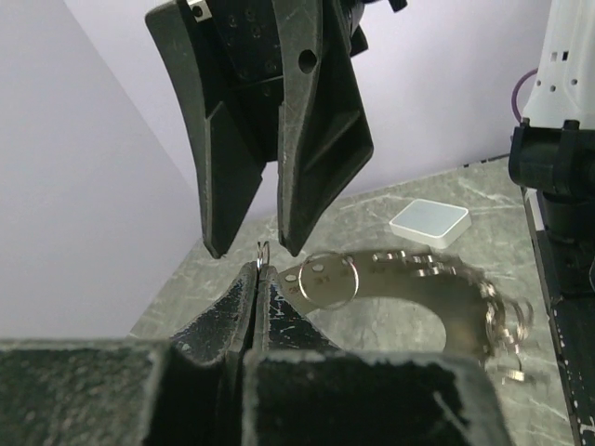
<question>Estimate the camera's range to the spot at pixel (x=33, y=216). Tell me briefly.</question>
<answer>Seen from the camera, the spot at pixel (x=33, y=216) lies at a depth of 66.5 cm.</answer>
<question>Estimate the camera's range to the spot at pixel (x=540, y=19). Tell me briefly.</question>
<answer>Seen from the camera, the spot at pixel (x=540, y=19) lies at a depth of 61.0 cm.</answer>
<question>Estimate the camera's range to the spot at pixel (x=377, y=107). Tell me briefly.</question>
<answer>Seen from the camera, the spot at pixel (x=377, y=107) lies at a depth of 75.5 cm.</answer>
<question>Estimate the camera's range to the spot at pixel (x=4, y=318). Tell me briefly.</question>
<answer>Seen from the camera, the spot at pixel (x=4, y=318) lies at a depth of 60.1 cm.</answer>
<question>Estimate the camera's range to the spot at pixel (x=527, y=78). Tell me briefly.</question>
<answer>Seen from the camera, the spot at pixel (x=527, y=78) lies at a depth of 66.1 cm.</answer>
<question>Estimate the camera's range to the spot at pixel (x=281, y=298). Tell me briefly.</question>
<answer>Seen from the camera, the spot at pixel (x=281, y=298) lies at a depth of 10.6 cm.</answer>
